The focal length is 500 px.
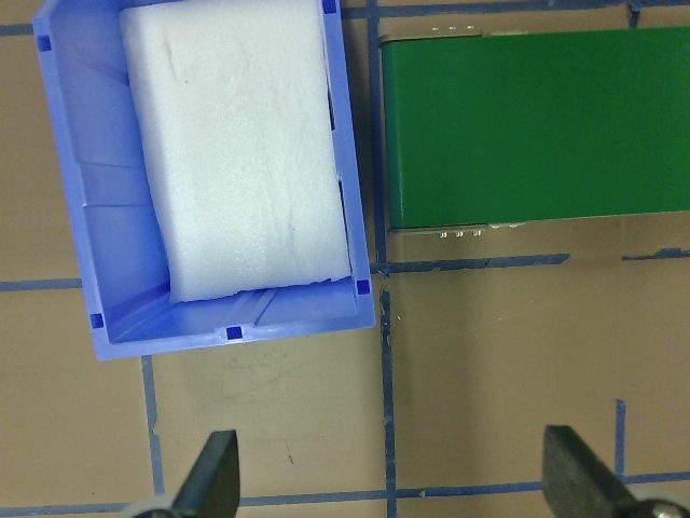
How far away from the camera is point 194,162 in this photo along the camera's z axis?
441 millimetres

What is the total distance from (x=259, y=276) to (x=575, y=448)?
35.7 centimetres

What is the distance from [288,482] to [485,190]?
0.35 meters

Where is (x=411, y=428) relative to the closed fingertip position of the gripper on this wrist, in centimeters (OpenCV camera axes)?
(5.2, 11.5, 35.2)

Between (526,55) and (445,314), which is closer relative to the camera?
(526,55)

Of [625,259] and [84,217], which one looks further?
[625,259]

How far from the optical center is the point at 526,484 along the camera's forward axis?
1.714ft

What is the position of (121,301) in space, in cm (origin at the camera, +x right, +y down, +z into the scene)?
(-17.2, 3.1, 37.8)

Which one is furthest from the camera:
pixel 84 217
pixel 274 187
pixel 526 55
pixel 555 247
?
pixel 555 247

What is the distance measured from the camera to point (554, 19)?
463 mm

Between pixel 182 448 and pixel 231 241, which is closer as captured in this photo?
pixel 231 241

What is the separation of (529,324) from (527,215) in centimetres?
13.8

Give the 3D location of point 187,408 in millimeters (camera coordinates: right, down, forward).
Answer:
(-163, 149, 506)

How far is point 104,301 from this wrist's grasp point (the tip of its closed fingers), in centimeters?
27.0

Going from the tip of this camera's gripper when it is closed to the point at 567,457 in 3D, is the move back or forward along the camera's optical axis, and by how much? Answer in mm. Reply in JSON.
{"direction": "back", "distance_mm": 32}

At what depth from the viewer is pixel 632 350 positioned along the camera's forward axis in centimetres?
50.6

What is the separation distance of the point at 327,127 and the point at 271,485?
0.36 m

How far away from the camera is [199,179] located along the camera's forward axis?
0.44m

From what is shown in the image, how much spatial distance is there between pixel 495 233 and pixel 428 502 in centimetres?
28.8

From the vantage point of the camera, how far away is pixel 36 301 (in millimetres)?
489

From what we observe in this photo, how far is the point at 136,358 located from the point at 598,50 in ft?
1.64

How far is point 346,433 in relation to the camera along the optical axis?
1.679 feet

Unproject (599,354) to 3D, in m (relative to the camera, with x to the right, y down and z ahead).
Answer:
(0.255, 0.095, 0.506)

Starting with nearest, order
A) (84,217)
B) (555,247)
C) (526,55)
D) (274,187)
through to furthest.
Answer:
1. (84,217)
2. (526,55)
3. (274,187)
4. (555,247)

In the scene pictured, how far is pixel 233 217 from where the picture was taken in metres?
0.45

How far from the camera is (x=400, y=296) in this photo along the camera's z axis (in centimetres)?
49.5

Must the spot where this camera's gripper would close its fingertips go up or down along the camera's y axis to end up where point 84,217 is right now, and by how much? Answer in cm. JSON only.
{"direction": "up", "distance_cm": 8.8}
